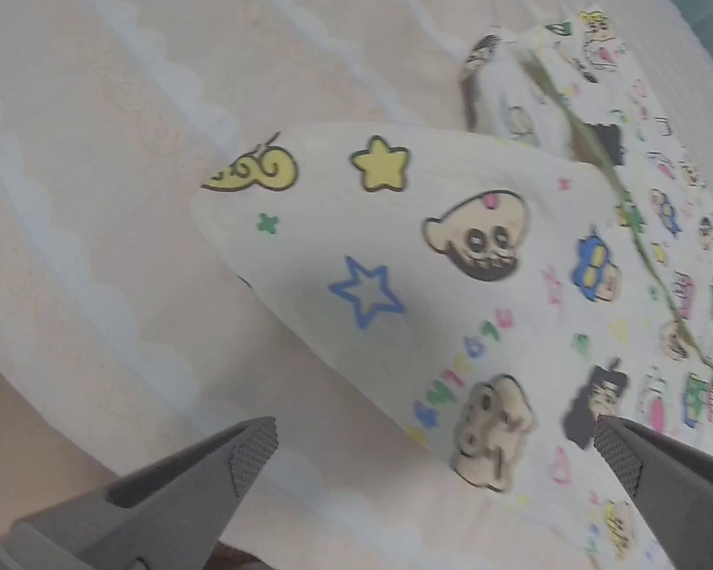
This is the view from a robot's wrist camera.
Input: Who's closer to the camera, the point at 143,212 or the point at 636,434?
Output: The point at 636,434.
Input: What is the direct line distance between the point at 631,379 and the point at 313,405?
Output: 7.6 inches.
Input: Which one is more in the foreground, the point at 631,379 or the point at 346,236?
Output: The point at 346,236.
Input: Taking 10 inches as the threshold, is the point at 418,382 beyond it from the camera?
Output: No.
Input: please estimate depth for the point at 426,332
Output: 5.1 inches.
